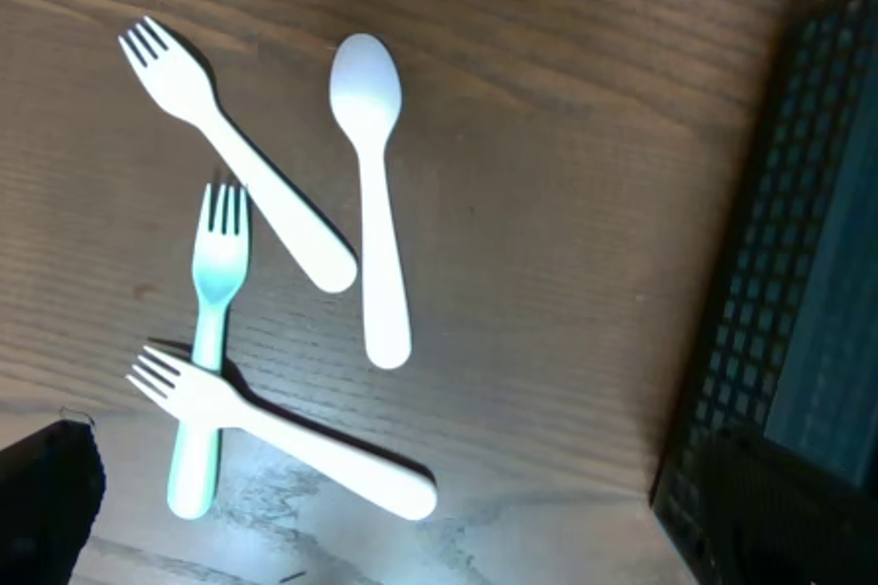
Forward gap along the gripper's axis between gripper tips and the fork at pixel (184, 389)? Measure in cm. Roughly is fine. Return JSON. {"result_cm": 17}
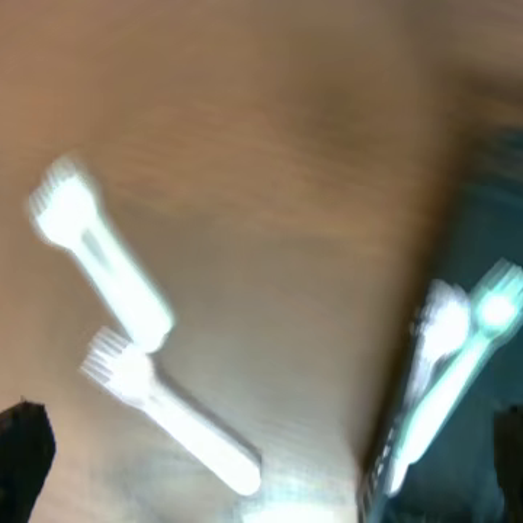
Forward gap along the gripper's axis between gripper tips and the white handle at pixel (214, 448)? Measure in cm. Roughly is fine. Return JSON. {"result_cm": 19}
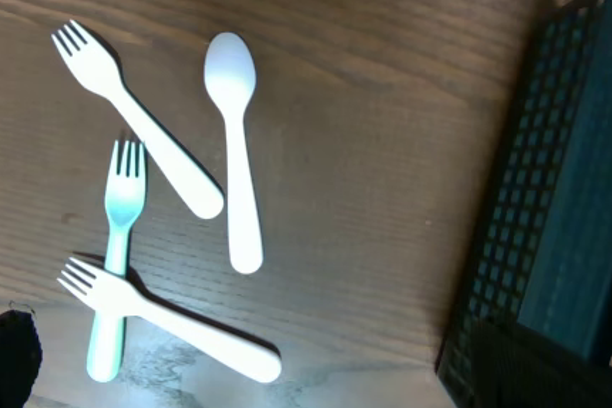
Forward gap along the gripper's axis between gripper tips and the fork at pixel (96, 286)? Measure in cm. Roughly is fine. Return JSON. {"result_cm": 17}
